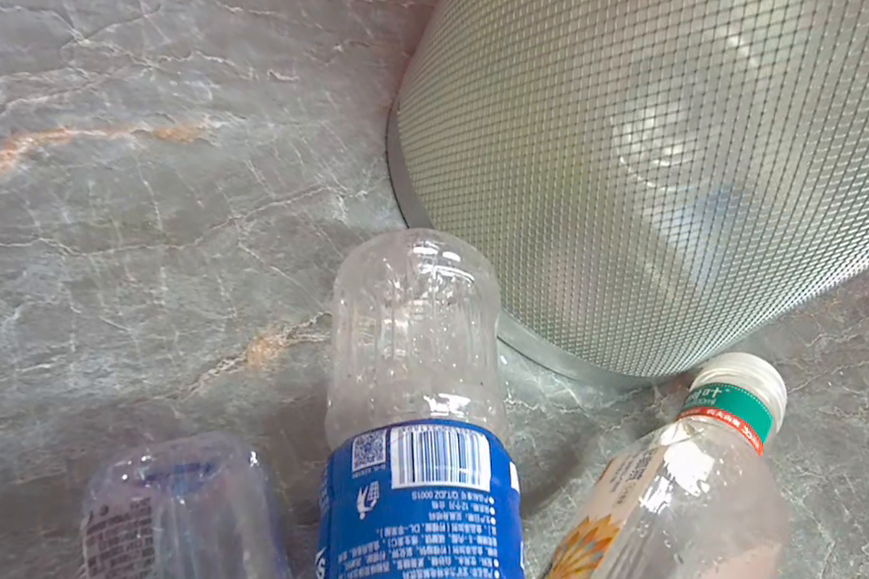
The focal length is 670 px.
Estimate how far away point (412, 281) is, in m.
0.227
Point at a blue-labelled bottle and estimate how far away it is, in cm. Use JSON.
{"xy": [419, 564], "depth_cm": 17.8}
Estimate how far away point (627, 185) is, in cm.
23.9
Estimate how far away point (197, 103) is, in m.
0.295
